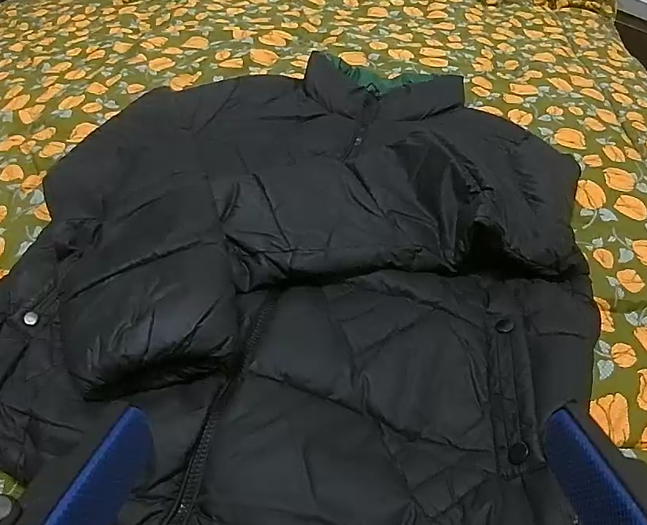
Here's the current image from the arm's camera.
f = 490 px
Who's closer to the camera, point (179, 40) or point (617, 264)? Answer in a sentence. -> It looks like point (617, 264) is nearer.
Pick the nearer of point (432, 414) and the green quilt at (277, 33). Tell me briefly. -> Point (432, 414), I think.
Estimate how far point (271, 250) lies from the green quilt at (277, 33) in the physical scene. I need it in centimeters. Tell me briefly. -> Around 62.6 cm, point to point.
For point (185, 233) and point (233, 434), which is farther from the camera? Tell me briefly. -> Point (185, 233), I'd say.
